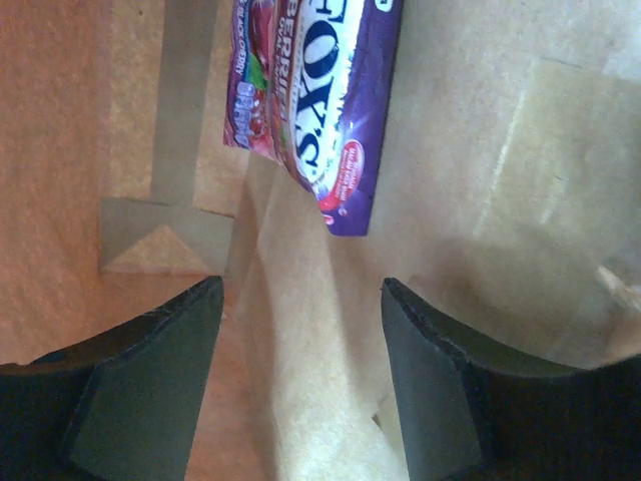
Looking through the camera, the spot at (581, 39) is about 10 centimetres away.
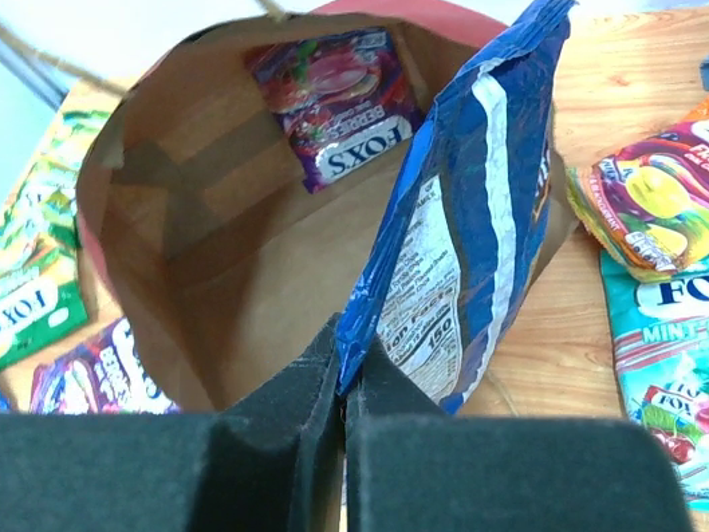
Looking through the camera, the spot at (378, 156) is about 49 centimetres away.
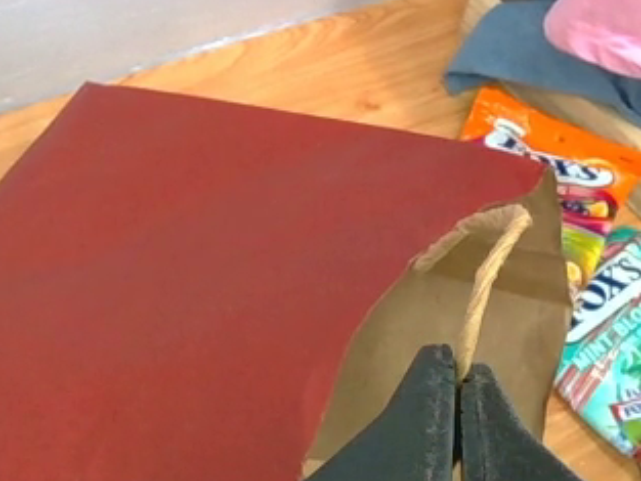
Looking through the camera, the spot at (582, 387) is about 49 centimetres away.
